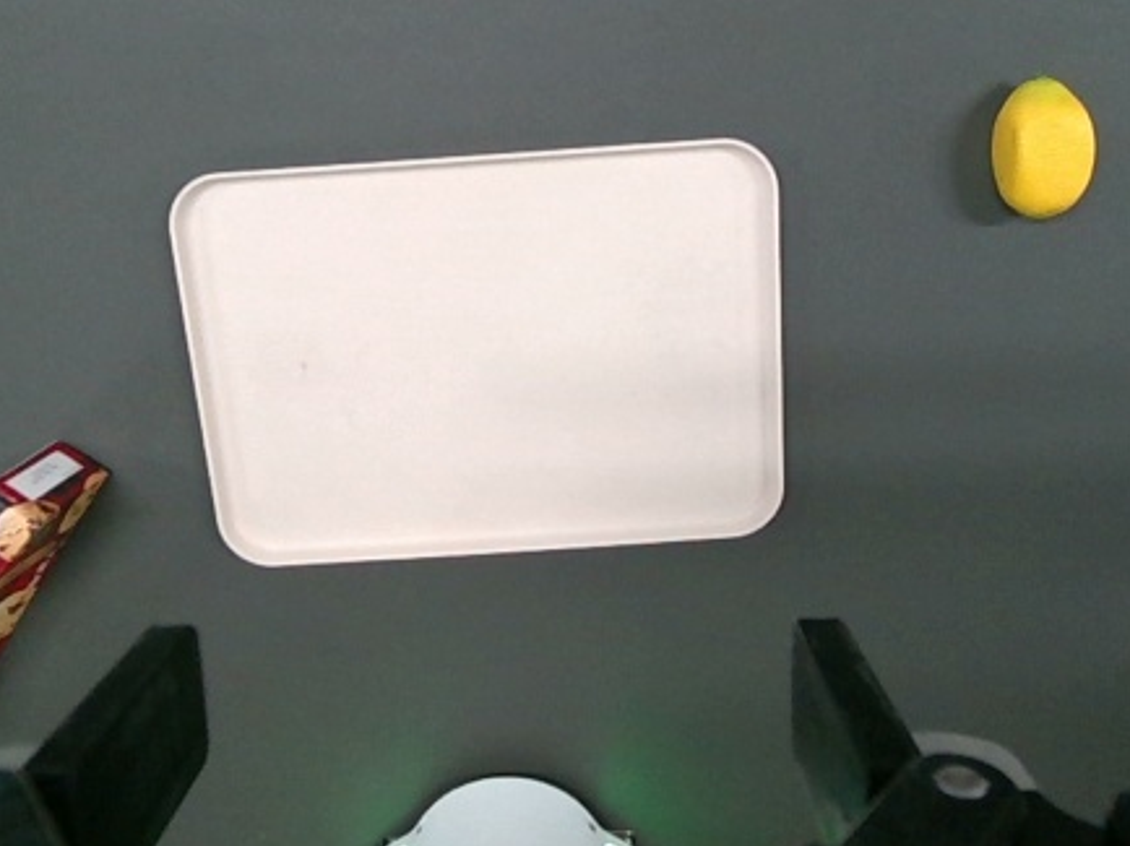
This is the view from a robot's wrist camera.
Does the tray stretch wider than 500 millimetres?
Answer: nope
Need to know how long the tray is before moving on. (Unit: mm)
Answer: 373
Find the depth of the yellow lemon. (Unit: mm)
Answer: 576
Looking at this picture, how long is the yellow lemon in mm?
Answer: 83
